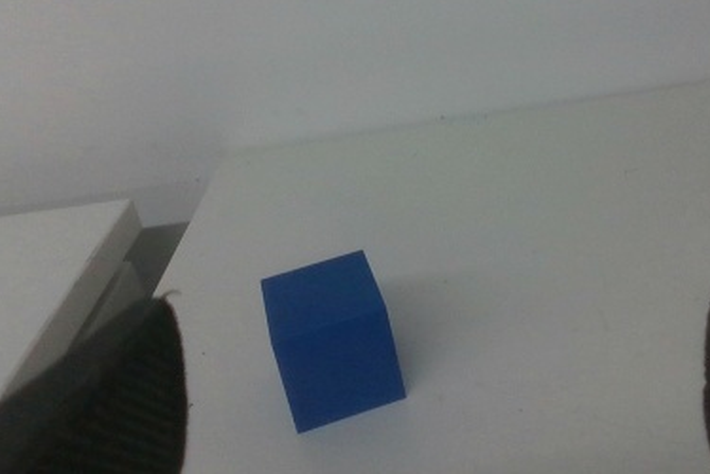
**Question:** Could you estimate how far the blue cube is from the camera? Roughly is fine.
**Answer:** about 14 in

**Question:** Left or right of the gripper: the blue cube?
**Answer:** left

